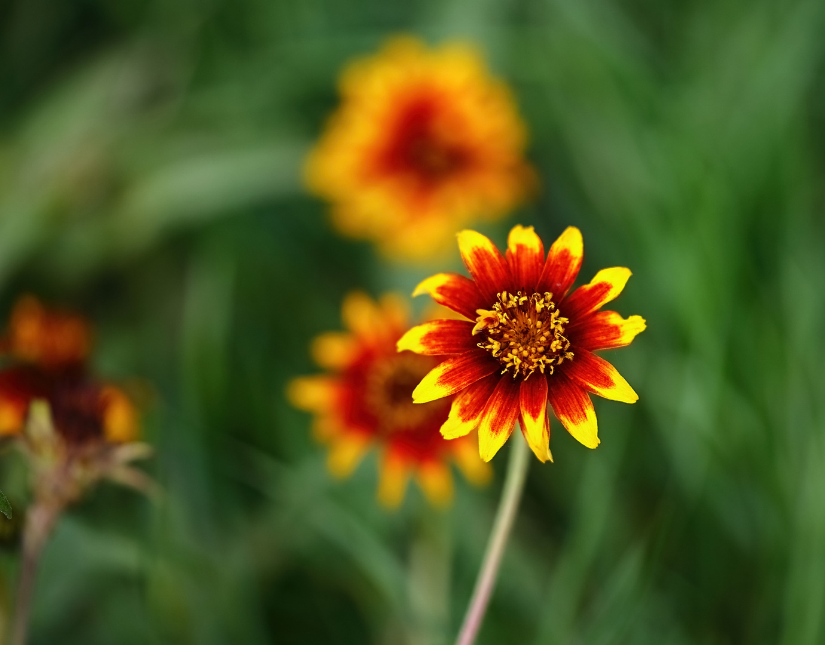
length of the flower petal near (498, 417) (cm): 1.3
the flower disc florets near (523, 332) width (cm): 1.6
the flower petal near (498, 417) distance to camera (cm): 16.8
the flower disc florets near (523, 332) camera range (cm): 18.1
